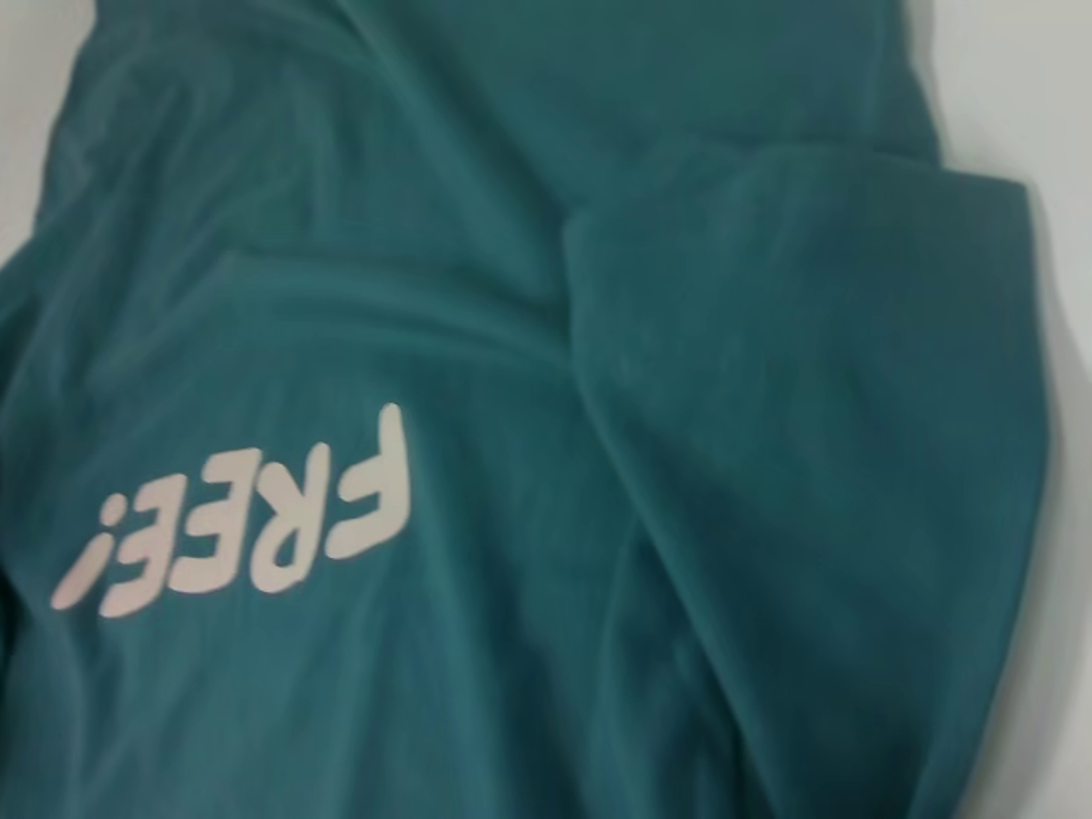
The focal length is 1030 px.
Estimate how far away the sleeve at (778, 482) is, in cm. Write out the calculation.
Physical size ≈ 8.7 cm
Endpoints: (628, 493), (1042, 464)
Size in the image = √((1042 - 628)² + (493 - 464)²) = 415 px
Depth = focal length × physical size / size in the image = 1030 × 8.7 / 415 = 21.6 cm
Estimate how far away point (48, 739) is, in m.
0.370
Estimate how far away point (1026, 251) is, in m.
0.231
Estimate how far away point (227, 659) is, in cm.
33.1
